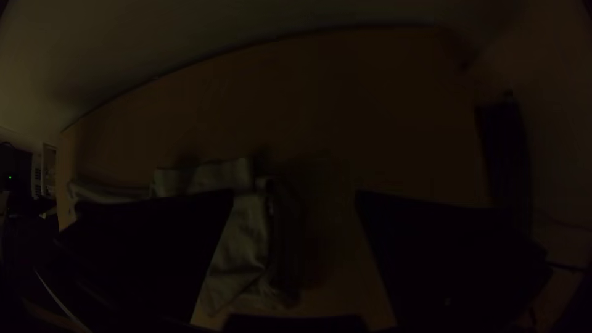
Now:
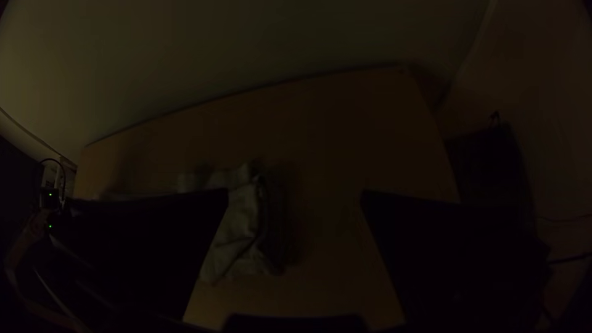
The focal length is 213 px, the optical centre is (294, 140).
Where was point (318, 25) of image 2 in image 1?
out of view
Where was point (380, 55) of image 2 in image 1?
[407, 11]
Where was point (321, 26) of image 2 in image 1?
out of view
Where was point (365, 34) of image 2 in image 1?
out of view
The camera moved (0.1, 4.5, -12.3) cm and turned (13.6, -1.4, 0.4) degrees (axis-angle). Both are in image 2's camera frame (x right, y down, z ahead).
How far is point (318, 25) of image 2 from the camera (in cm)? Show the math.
Match in image 1: out of view, so can't triangulate
Depth ≈ 36.5 cm
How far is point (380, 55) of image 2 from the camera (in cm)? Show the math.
Match in image 1: (407, 11)
Lens distortion: too large to triangulate
Depth ≈ 44.7 cm
